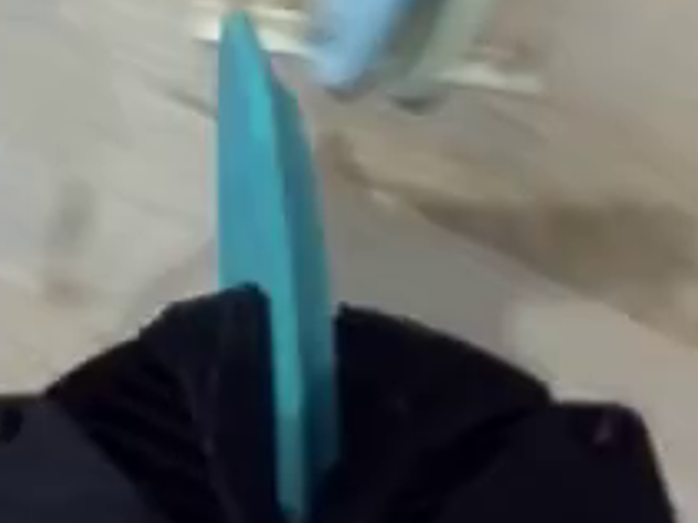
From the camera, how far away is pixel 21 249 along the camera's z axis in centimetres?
44.2

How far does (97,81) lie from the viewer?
1.463 ft

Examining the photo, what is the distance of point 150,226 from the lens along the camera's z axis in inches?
17.61

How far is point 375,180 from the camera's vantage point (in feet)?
1.497

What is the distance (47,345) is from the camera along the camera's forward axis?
44.3 centimetres

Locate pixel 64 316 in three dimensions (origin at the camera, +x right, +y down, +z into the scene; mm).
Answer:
(-106, 20, 443)

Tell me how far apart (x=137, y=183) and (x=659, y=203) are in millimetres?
198

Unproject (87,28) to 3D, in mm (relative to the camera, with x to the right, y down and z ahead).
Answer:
(-98, -87, 446)

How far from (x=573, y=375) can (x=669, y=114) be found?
0.107m

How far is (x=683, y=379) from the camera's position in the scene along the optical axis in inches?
18.42

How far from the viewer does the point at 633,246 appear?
1.531 ft

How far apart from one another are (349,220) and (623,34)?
0.127m

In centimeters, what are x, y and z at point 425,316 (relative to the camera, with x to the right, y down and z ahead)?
(2.8, 2.0, 45.8)

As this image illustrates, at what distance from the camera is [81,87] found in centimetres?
44.5

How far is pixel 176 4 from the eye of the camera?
0.449 metres
